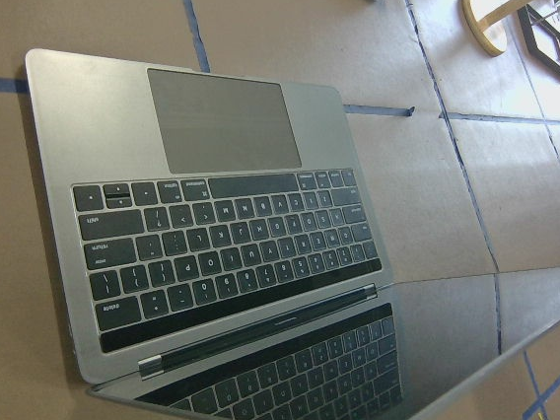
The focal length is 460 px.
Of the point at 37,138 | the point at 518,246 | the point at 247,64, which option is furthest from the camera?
the point at 518,246

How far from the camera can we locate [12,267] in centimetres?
26.2

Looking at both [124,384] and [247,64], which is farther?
[247,64]

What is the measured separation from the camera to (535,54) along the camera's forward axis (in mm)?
1010

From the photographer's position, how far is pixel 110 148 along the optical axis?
31.3 cm

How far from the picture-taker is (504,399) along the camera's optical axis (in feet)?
1.784

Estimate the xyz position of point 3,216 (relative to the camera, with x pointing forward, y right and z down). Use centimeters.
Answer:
(26.6, -16.1, 0.4)

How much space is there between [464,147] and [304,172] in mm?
347

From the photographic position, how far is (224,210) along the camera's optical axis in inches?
14.07

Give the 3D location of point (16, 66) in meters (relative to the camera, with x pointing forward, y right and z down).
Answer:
(0.294, -0.170, -0.093)

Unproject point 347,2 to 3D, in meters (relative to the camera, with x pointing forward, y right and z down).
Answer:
(0.574, 0.085, -0.262)

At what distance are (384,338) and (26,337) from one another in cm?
27.8

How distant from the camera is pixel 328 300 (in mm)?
399

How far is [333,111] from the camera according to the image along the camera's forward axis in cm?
47.9

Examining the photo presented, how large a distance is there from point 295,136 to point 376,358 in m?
0.209

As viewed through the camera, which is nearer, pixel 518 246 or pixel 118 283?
pixel 118 283

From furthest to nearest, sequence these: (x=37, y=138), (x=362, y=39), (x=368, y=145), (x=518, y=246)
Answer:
(x=518, y=246) > (x=362, y=39) > (x=368, y=145) > (x=37, y=138)

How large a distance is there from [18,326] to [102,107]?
151 millimetres

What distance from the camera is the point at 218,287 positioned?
335 millimetres

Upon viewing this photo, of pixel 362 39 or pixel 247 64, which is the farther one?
pixel 362 39

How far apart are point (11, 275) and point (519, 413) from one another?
0.569m

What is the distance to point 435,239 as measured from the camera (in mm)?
546

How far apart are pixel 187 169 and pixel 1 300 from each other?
0.149 metres
